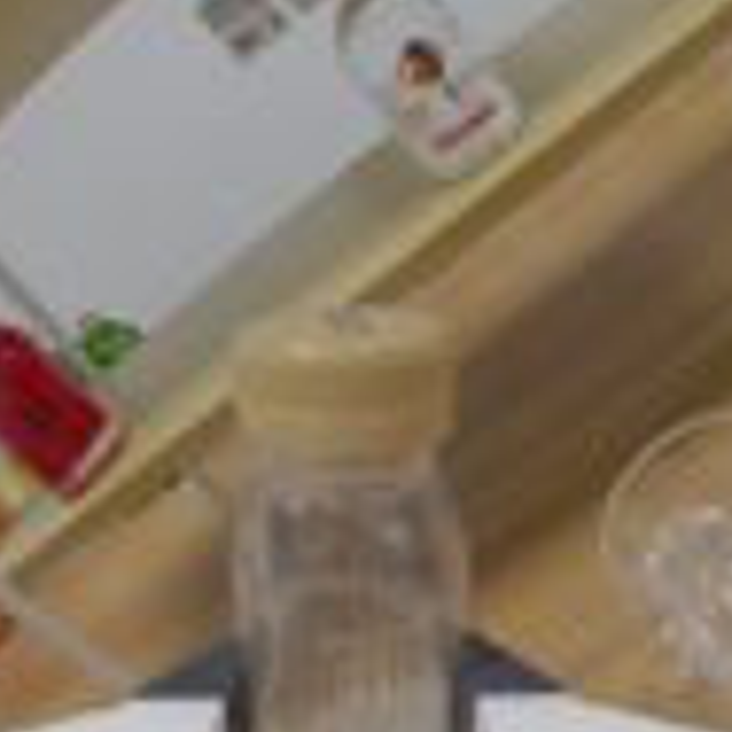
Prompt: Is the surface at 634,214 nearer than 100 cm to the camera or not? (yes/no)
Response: yes

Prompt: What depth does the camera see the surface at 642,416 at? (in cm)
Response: 31.4 cm

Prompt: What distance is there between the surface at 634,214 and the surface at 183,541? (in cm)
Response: 43.9 cm

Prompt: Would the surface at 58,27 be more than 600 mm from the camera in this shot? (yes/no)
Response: no

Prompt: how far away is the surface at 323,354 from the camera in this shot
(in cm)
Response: 9.5 cm

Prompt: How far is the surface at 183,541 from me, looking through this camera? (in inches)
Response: 21.4 in

